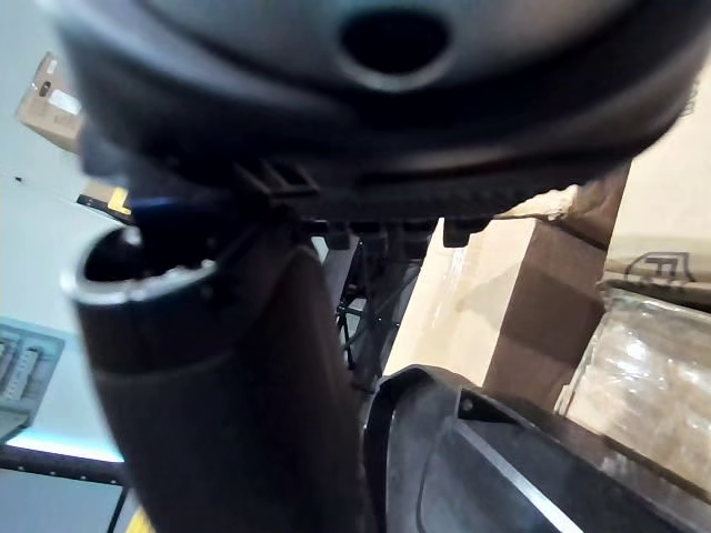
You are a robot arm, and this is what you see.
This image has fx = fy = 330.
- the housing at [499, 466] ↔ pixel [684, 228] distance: 12.2cm
